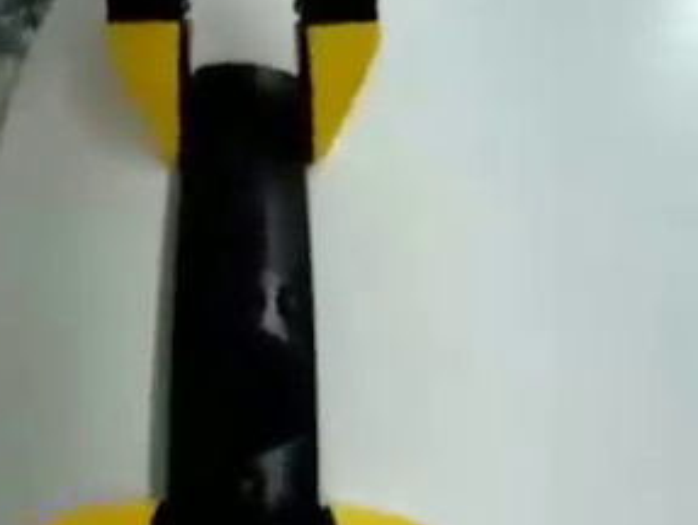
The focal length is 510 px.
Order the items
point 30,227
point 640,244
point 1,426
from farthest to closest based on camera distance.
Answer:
1. point 640,244
2. point 30,227
3. point 1,426

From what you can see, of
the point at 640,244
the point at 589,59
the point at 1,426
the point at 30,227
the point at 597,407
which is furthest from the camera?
the point at 589,59

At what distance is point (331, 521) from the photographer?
9.8 cm

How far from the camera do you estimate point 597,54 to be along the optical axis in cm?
24.1

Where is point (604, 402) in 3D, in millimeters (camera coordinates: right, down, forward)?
(93, 48, 163)

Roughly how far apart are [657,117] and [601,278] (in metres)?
0.119

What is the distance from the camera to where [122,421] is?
126mm

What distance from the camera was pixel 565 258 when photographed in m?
0.181

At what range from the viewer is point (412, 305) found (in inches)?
6.27

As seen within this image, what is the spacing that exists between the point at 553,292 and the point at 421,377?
61mm

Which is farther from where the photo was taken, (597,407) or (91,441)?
(597,407)

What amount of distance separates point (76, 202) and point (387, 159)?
0.106 meters

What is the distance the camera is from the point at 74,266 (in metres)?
0.138

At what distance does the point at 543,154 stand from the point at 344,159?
0.283 feet

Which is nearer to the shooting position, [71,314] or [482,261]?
[71,314]

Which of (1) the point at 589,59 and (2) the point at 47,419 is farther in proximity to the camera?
(1) the point at 589,59

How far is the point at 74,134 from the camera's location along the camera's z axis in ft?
0.508

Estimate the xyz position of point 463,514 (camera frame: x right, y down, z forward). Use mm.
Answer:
(37, 74, 138)

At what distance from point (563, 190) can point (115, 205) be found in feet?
0.544

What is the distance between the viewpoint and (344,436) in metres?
0.139

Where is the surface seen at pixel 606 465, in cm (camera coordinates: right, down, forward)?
(9.3, 6.9, 15.5)

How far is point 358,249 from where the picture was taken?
16.2 centimetres

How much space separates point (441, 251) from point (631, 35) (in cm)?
22.0
